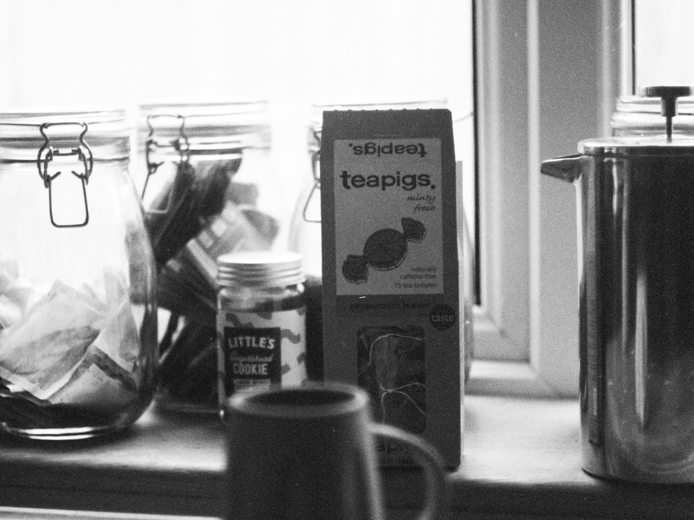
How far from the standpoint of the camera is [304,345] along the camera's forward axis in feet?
3.64

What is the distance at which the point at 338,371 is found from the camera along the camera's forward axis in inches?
39.5

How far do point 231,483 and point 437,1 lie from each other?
2.31 ft

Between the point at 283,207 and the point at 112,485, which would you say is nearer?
the point at 112,485

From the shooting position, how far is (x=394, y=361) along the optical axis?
998 mm

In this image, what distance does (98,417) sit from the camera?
3.63 feet

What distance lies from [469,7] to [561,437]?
43cm

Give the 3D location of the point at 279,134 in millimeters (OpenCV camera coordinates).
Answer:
(-67, -125, 1335)

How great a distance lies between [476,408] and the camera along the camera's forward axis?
48.4 inches

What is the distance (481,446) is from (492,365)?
22 cm

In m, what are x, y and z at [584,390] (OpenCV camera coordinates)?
(0.17, 0.10, 1.00)

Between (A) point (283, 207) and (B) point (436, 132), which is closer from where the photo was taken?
(B) point (436, 132)

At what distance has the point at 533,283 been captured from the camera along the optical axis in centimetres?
126

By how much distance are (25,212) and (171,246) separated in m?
0.13

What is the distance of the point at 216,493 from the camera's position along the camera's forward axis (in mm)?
1025

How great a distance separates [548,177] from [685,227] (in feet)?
0.96

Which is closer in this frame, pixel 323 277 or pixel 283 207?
pixel 323 277

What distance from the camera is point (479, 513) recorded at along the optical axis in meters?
0.99

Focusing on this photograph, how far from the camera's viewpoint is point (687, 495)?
0.96 m

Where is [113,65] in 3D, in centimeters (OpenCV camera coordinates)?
(-24, -20, 137)

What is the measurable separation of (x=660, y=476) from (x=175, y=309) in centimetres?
45
